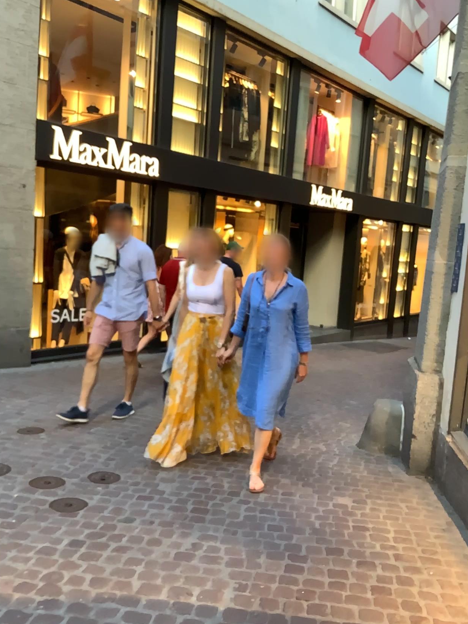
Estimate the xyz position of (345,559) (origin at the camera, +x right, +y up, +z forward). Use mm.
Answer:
(520, -1153, 2829)

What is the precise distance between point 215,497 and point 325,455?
120 cm

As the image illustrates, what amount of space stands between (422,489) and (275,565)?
1.53 m

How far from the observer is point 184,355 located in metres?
4.19

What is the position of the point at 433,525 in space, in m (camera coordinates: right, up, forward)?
(1.09, -1.16, 3.30)

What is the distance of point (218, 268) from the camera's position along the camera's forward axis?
4.19m

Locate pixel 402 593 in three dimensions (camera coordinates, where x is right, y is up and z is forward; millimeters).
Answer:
(706, -1181, 2546)

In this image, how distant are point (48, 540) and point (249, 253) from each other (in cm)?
218

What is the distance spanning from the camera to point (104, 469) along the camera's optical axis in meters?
3.92

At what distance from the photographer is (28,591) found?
95.8 inches

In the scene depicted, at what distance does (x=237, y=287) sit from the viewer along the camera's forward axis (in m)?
4.13

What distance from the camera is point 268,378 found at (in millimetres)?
3923

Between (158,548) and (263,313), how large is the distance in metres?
1.59

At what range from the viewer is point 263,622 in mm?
2288

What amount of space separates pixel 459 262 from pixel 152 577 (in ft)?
8.85

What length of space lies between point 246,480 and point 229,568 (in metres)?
1.10

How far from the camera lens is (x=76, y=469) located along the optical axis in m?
3.88

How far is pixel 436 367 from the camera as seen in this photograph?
4149 millimetres
